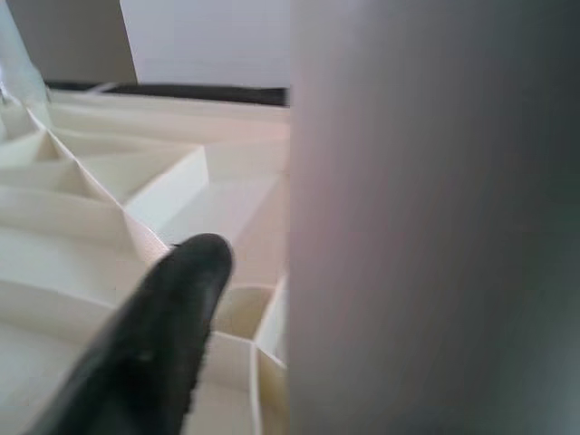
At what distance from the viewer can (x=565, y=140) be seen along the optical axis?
0.334 feet

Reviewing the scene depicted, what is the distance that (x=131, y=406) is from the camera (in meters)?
0.057
